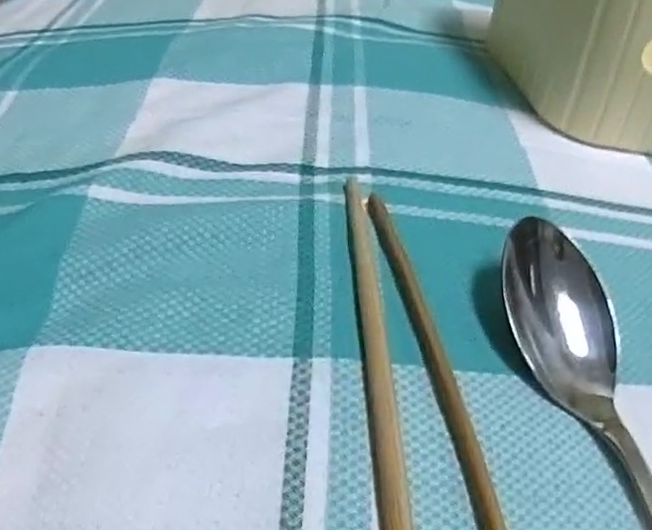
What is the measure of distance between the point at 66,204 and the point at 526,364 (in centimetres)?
16.9

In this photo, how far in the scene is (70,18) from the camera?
0.367m

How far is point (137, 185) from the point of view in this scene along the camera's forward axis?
224 millimetres

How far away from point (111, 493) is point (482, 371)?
10.8 cm

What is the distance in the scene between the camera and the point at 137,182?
0.225 m

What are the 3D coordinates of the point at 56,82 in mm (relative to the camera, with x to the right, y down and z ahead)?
(-136, -102, 292)

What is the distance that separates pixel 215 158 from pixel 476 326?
0.399ft

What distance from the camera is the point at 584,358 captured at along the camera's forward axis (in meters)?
0.166

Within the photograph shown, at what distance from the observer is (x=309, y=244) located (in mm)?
207

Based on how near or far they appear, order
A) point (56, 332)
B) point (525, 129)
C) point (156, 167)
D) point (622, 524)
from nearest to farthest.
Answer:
point (622, 524)
point (56, 332)
point (156, 167)
point (525, 129)

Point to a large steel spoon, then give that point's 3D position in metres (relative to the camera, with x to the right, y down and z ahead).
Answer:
[564,330], at (0.069, 0.016, 0.168)

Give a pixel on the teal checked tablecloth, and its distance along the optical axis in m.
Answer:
(72, 300), 0.179 m

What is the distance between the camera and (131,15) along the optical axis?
0.368 metres

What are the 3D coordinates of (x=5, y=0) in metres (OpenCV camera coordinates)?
(-0.243, -0.227, 0.413)

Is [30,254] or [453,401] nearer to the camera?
[453,401]

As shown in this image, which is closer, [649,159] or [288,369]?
[288,369]

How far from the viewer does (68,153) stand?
242mm

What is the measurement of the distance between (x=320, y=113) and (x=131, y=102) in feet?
0.287

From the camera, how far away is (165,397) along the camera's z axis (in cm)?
15.7
